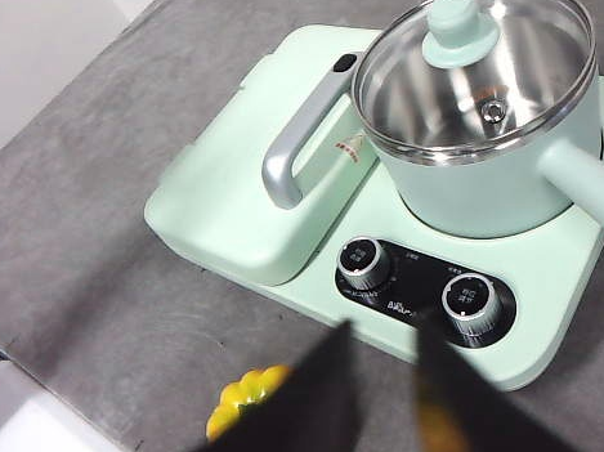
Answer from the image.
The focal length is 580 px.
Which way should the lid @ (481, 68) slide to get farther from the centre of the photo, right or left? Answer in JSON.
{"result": "right"}
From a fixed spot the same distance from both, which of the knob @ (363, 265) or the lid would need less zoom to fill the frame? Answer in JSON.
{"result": "the lid"}
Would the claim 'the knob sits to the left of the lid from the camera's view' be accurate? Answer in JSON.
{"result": "yes"}
